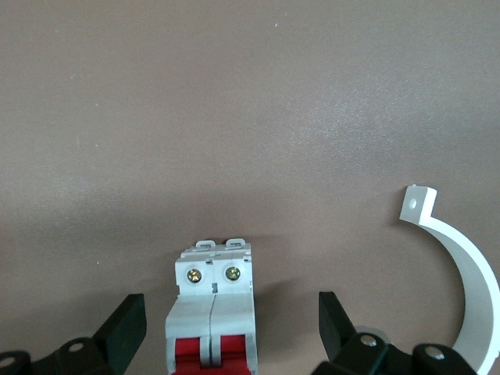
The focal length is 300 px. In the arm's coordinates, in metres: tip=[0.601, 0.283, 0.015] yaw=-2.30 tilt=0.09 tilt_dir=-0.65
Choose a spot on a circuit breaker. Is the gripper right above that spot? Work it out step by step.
Circuit breaker: pixel (212, 313)
Going straight down, the gripper lands at: (231, 298)
Offset right in the image ≈ -0.006 m
Offset up in the image ≈ 0.010 m, after correcting for the viewing angle (in raw pixels, the point is below the landing spot)
Image right, in the arm's axes = (cos(yaw), sin(yaw)) = (cos(-2.30), sin(-2.30)) = (-0.666, -0.746)
Image up, in the arm's axes = (-sin(yaw), cos(yaw)) = (0.746, -0.666)
Move = offset right · image right + offset up · image up = -0.006 · (-0.666, -0.746) + 0.010 · (0.746, -0.666) = (0.011, -0.002) m
Target = tip + move = (0.601, 0.283) + (0.011, -0.002) = (0.612, 0.281) m
Distance to move = √(0.011² + (-0.002)²) = 0.011 m
Lined up (within 0.02 m)? 0.011 < 0.02, so yes
